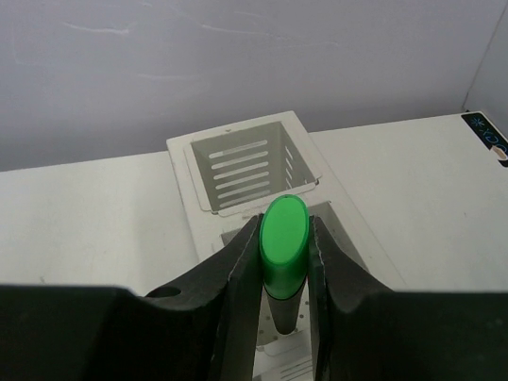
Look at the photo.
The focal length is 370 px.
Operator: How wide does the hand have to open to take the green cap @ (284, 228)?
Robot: 15 mm
